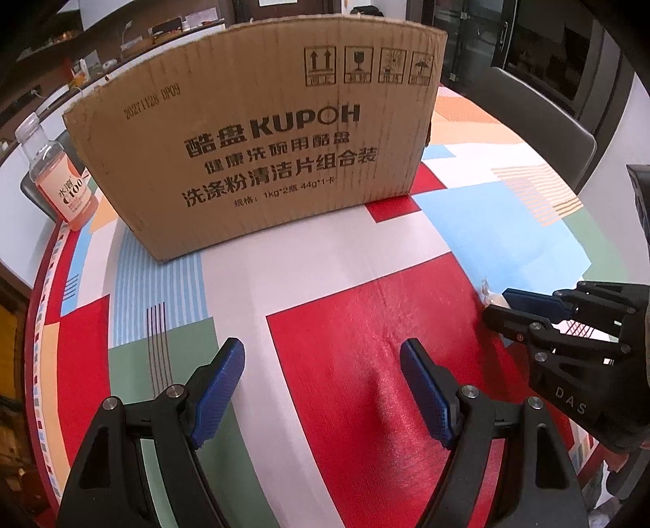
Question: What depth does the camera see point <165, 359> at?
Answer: 14.6 centimetres.

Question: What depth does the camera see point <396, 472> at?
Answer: 11.0 centimetres.

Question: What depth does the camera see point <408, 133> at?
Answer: 14.8 centimetres.

